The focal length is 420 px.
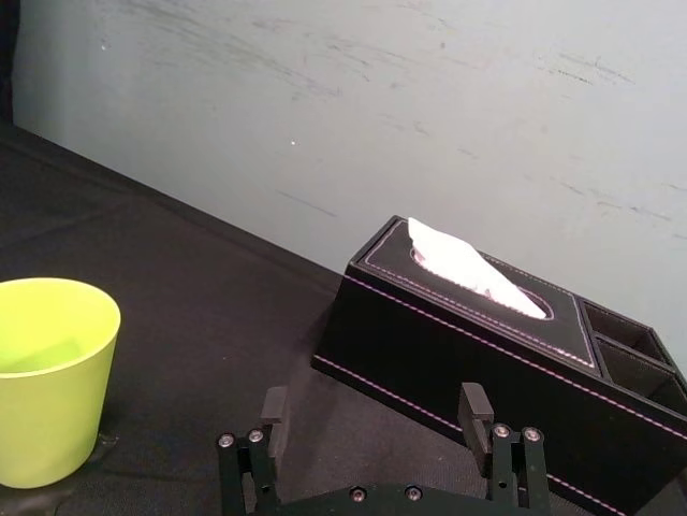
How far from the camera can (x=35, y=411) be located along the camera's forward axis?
16.4 centimetres

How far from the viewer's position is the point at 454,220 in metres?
0.65

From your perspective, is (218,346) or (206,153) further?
(206,153)

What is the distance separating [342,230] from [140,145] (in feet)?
1.41

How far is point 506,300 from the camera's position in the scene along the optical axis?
0.989 ft

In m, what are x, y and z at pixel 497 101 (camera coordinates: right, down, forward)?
(0.204, -0.222, 0.573)

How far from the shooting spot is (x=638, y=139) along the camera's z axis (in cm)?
53.5

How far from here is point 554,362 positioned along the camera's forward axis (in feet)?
0.84

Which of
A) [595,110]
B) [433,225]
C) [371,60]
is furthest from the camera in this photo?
[433,225]

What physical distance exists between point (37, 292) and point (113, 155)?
2.435 feet

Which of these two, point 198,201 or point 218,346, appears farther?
point 198,201

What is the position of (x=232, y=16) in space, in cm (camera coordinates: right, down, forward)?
(-18.0, -38.7, 65.4)

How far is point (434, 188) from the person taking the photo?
2.113 feet

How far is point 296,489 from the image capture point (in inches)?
9.32

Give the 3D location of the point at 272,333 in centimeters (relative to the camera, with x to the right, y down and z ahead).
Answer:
(-6.1, 5.6, 34.2)

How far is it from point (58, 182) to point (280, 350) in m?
0.31

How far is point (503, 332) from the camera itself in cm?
26.5

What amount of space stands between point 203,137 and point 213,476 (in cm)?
64.8

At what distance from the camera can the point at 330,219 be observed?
72.2cm

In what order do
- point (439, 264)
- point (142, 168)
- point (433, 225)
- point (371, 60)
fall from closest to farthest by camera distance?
point (439, 264) < point (371, 60) < point (433, 225) < point (142, 168)

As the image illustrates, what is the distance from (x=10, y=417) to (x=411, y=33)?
60.4 cm

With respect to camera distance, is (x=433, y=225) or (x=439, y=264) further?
(x=433, y=225)

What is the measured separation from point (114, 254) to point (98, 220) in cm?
6.0
